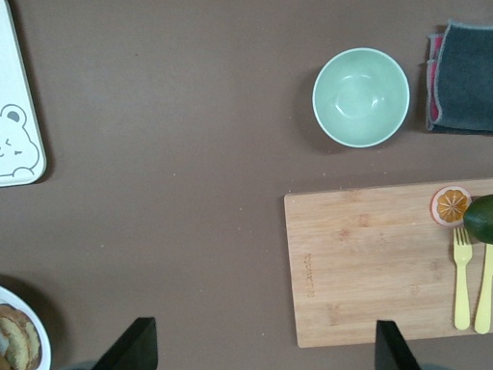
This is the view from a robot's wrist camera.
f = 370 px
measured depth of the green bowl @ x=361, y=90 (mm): 494
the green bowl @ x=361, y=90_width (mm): 118
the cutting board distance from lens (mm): 536
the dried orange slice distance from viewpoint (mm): 516
